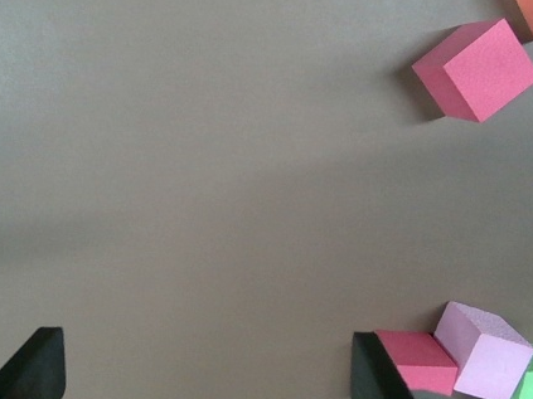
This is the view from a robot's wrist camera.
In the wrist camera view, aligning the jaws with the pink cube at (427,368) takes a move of 183 millimetres right and 143 millimetres down.
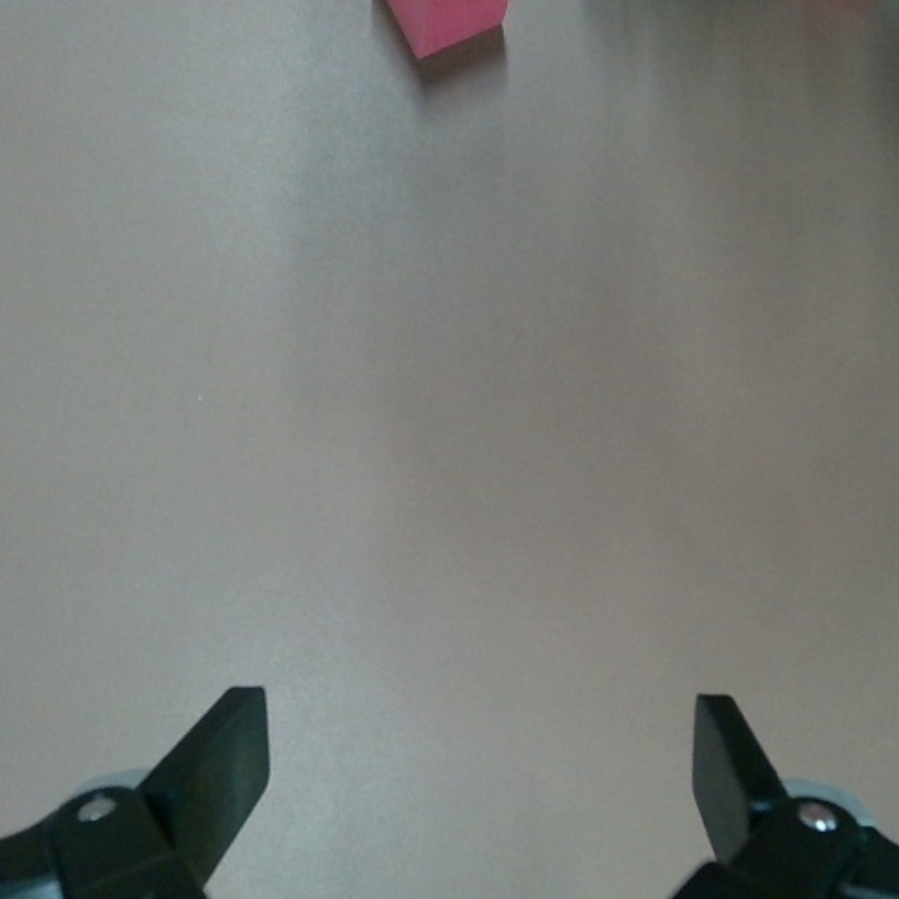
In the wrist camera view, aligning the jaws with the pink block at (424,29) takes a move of 49 millimetres left and 280 millimetres up.
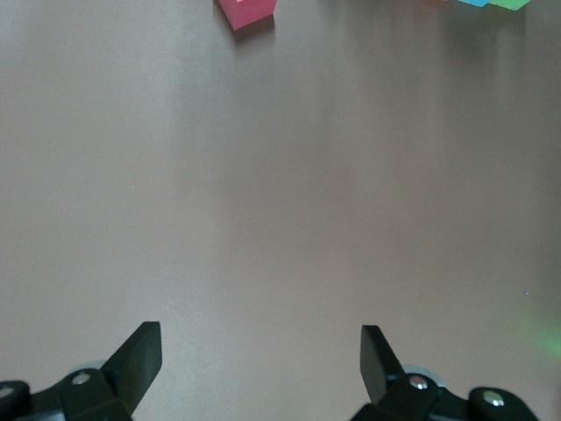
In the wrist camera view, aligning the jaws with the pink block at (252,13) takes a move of 29 millimetres left and 288 millimetres up.
